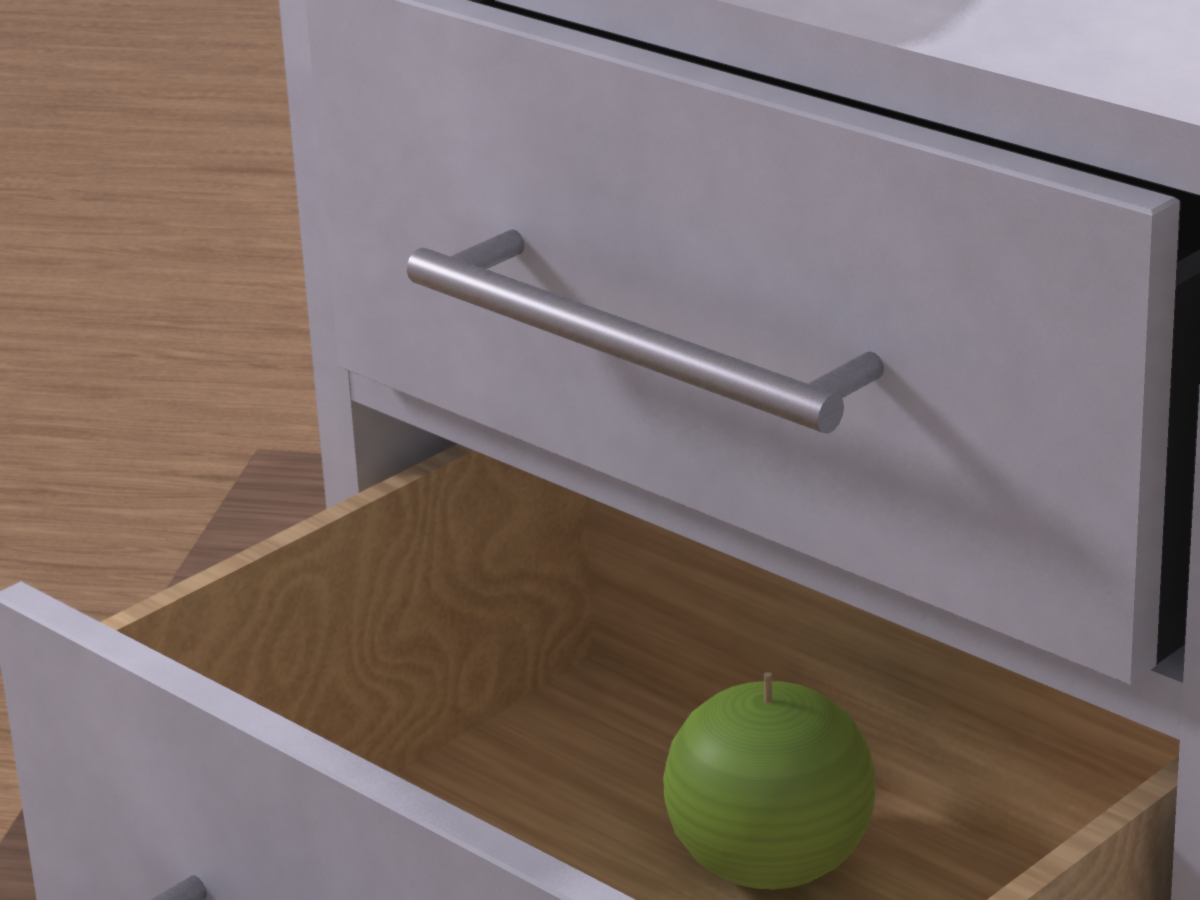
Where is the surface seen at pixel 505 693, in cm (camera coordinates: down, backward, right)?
(8.8, -109.1, -3.4)

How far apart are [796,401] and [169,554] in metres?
2.245

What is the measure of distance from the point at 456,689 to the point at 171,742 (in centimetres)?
21.4

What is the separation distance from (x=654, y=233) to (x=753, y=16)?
74 mm

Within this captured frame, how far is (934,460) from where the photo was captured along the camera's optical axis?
2.688 feet

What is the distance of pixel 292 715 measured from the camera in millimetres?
1011

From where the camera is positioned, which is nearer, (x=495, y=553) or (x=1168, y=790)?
(x=1168, y=790)

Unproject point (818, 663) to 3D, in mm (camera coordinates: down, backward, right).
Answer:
(73, -1038, 75)

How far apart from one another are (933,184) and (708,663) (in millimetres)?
332

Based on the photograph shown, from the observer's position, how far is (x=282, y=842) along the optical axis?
846 mm

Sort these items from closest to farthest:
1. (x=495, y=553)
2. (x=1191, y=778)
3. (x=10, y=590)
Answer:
(x=1191, y=778) → (x=10, y=590) → (x=495, y=553)

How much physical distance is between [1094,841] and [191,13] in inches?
149.06

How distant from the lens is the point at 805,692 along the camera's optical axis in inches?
38.58

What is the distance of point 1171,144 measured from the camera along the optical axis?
74.1cm

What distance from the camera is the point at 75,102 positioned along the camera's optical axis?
4141 millimetres

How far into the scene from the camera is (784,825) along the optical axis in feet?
3.128

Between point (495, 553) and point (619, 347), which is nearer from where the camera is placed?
point (619, 347)

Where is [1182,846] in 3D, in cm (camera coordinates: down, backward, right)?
(10.8, -82.3, 15.9)

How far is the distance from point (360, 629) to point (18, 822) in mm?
156

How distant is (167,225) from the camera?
12.266ft

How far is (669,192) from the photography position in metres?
0.854

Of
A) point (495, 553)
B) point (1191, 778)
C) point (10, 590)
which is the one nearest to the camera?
point (1191, 778)

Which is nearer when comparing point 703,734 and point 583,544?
point 703,734
